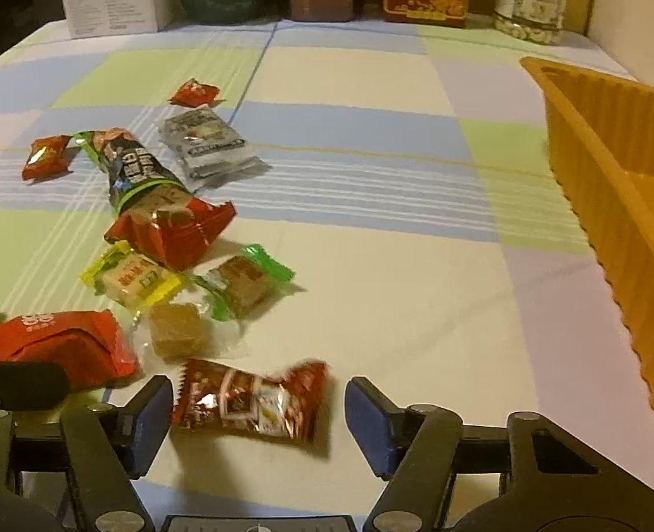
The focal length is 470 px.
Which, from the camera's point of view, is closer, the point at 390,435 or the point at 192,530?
the point at 192,530

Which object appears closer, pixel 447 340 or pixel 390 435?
pixel 390 435

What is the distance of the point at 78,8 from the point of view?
1.578 ft

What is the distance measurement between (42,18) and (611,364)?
3.037ft

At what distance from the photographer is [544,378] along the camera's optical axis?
0.589 ft

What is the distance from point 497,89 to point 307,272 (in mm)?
291

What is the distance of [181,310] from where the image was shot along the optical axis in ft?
0.611

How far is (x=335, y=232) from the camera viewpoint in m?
0.242

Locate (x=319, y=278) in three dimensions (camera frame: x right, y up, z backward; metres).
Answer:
(-0.004, -0.006, -0.218)

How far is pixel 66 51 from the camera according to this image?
0.477m

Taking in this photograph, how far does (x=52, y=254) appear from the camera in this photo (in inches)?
8.83

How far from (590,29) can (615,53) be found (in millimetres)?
84

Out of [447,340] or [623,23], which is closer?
[447,340]

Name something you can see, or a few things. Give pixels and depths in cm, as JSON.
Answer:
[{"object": "empty orange tray", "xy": [596, 189], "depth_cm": 21.2}, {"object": "dark red foil candy", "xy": [253, 399], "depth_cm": 15.6}]

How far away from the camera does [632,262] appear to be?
180 millimetres

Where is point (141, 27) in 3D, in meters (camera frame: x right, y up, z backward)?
(-0.221, 0.299, -0.502)

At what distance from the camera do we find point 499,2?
1.704ft

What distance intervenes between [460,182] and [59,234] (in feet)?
0.782
